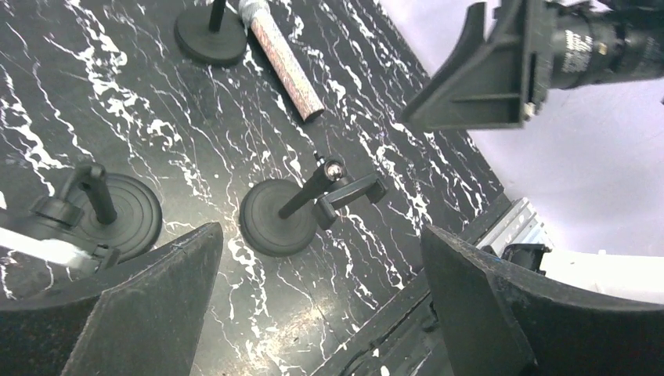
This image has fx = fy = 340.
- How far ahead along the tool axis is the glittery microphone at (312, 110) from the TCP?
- Close to 36 centimetres.
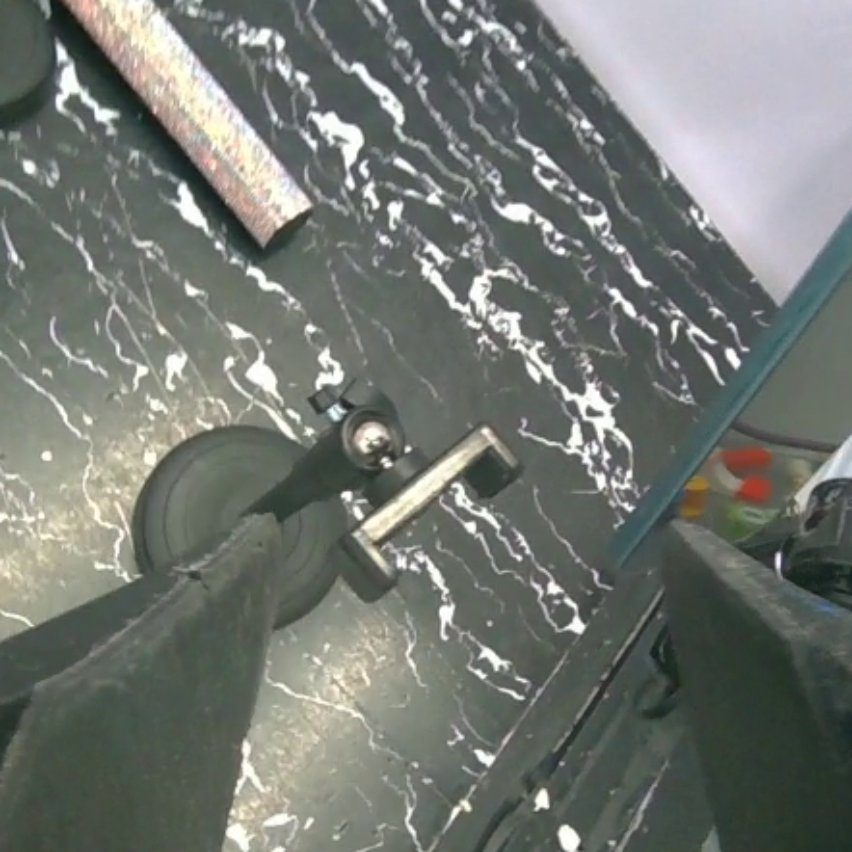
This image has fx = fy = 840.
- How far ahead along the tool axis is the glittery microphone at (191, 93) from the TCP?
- Close to 37 centimetres.
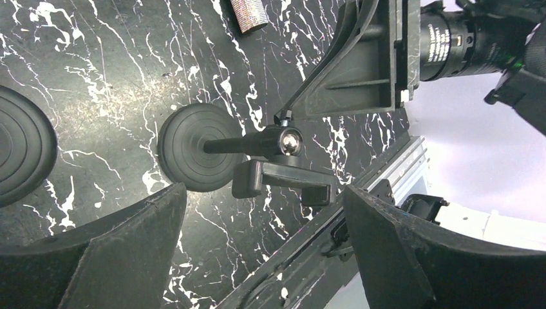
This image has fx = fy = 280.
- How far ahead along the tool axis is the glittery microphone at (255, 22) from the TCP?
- Close to 29 centimetres.
